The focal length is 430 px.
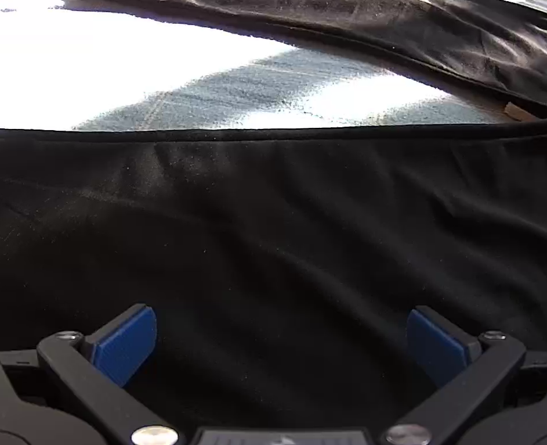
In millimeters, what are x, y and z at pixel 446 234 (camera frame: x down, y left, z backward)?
(8, -103, -243)

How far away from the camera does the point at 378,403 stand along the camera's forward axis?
0.620ft

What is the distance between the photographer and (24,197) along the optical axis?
24.7cm

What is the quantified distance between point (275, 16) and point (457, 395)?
391 mm

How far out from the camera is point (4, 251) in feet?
0.74

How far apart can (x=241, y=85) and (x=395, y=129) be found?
12.4cm

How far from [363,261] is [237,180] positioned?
89mm

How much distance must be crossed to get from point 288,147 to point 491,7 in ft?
1.23

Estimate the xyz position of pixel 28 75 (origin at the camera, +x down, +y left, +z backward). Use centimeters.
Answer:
(-13.5, 22.9, -33.9)

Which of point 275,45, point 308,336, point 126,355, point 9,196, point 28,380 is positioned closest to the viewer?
point 28,380

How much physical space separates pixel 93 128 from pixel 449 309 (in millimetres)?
267

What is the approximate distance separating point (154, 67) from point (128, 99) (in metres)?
0.04

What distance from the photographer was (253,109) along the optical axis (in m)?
0.31

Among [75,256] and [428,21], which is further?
[428,21]

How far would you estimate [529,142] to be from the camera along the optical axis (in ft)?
0.94

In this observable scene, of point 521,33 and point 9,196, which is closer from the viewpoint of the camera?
point 9,196

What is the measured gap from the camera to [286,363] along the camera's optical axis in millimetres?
199

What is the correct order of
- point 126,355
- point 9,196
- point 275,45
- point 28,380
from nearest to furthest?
point 28,380, point 126,355, point 9,196, point 275,45

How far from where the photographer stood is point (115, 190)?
0.830 feet

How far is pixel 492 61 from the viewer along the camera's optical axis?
0.36 m

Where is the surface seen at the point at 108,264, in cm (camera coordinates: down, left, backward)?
(2.3, 9.0, -22.5)

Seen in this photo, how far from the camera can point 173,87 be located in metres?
0.32

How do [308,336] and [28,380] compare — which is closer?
[28,380]
